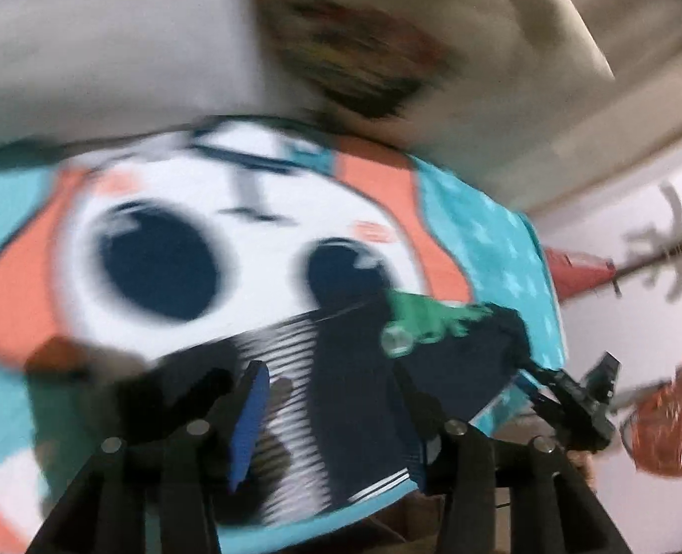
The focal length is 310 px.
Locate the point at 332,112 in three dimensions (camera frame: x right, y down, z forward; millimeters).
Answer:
(-8, -192, 321)

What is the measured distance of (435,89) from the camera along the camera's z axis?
9.55 inches

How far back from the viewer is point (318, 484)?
0.190m

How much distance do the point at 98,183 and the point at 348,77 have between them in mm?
230

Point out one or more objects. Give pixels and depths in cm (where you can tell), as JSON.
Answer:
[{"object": "white pillow", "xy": [81, 53]}, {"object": "orange bag", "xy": [669, 432]}, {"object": "navy pants", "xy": [360, 402], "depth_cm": 23.2}]

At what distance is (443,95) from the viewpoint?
0.253 m

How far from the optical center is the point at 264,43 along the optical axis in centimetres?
19.1

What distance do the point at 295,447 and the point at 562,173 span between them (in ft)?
2.393

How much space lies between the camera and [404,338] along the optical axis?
283 mm

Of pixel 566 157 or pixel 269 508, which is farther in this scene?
pixel 566 157

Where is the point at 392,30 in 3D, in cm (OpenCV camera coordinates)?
(4.2, -18.9, 17.7)

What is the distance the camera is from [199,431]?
0.223ft

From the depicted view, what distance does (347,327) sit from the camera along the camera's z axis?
254 mm

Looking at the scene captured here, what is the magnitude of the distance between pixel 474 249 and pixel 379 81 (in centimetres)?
30.5

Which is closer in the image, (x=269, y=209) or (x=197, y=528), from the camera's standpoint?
(x=197, y=528)

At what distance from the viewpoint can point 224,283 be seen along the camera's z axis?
0.208 meters

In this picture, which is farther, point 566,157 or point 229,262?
point 566,157

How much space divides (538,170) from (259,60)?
0.584 meters
